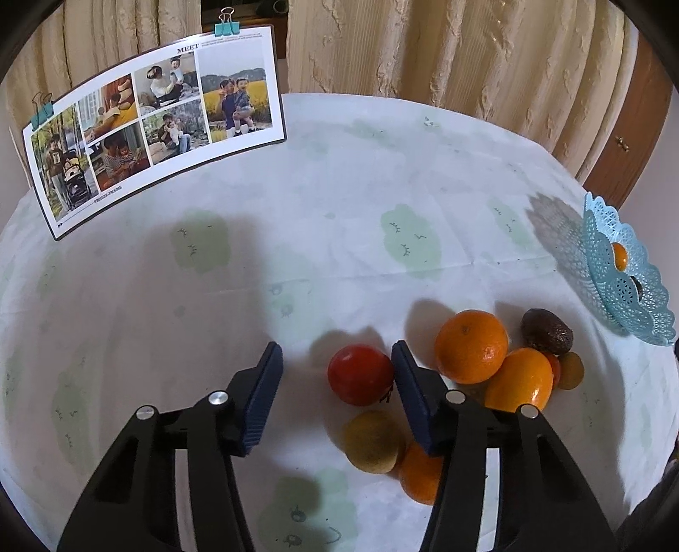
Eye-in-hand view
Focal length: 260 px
What is the depth value of the spot at (459, 178)? I need it in centimeters. Leave out the unit. -> 24.5
Less than 23 centimeters between the lens and the spot at (328, 342)? Answer yes or no. -> Yes
Please report the distance between the lens and the spot at (423, 219). I need it in centimeters. Leave out the unit. -> 19.8
The spot at (278, 230) nearer to the lens than the spot at (382, 303)? Answer yes or no. -> No
